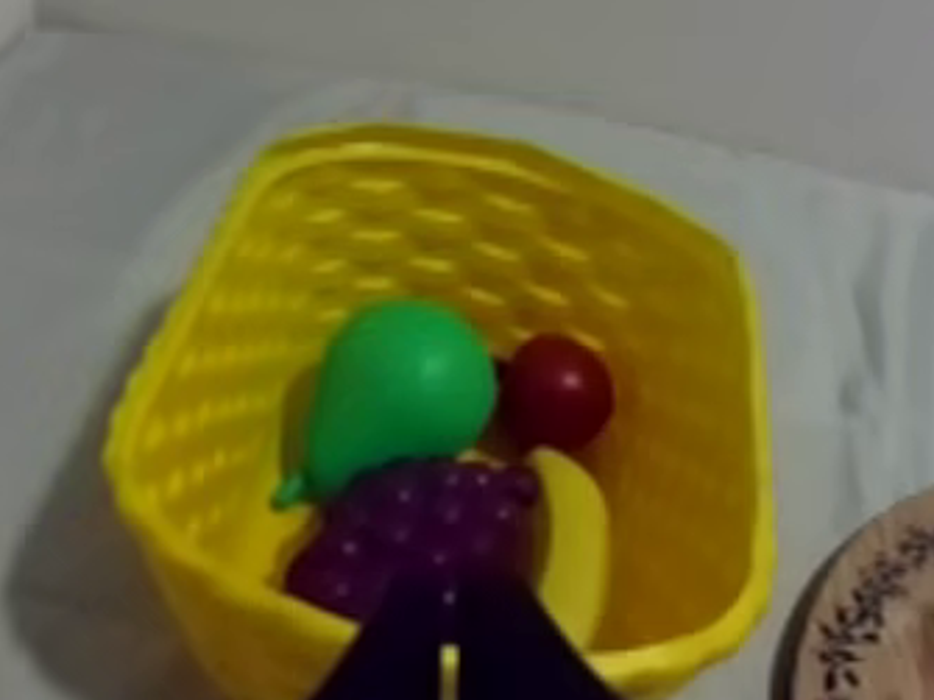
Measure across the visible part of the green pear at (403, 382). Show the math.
Physical span ≈ 7.5 cm
Edge pixels: (300, 419), (487, 353)
Span in pixels = √((487 - 300)² + (419 - 353)²) = 198 px
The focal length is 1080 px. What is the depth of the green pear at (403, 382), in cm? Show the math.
Depth = focal length × physical span / span in pixels = 1080 × 7.5 / 198 = 40.9 cm
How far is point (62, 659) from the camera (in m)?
0.352
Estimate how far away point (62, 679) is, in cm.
34.6
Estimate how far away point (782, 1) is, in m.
0.612
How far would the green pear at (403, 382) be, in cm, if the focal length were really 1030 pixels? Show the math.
Depth = focal length × physical span / span in pixels = 1030 × 7.5 / 198 = 39.0 cm
